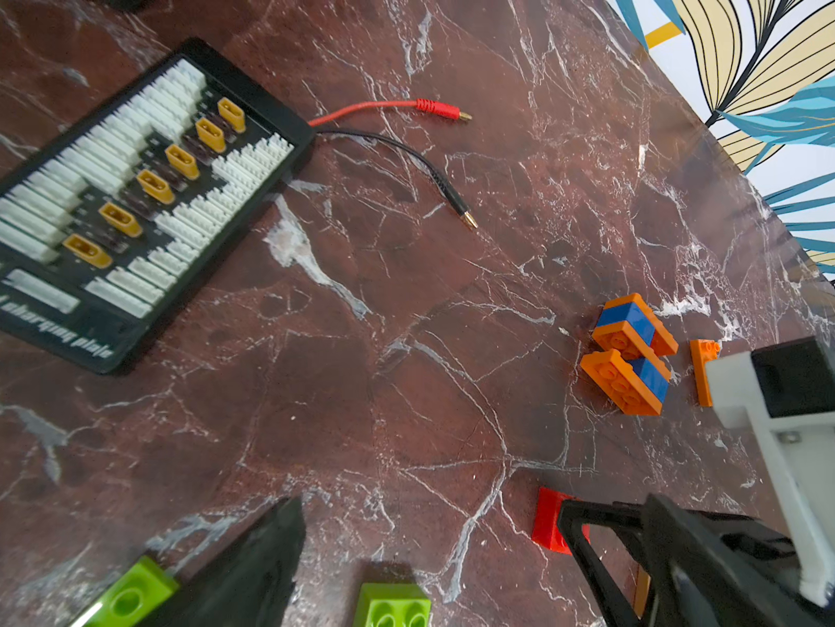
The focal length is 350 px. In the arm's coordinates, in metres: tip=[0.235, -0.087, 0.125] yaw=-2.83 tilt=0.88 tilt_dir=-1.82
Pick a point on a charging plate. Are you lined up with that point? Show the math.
Charging plate: at (106, 206)
Going straight down, the gripper lands at: (356, 459)
Gap right in the image ≈ -0.111 m
Gap up in the image ≈ 0.099 m
Image right, in the arm's axes = (cos(yaw), sin(yaw)) = (cos(-2.83), sin(-2.83)) = (-0.952, -0.307)
Image up, in the arm's axes = (-sin(yaw), cos(yaw)) = (0.307, -0.952)
Move = gap right * image right + gap up * image up = -0.111 * (-0.952, -0.307) + 0.099 * (0.307, -0.952) = (0.136, -0.060) m
Goal = tip + move = (0.235, -0.087) + (0.136, -0.060) = (0.371, -0.147) m
Distance to move = sqrt(0.136^2 + (-0.060)^2) = 0.149 m
Lined up (within 0.02 m)? 0.149 >= 0.02, so no
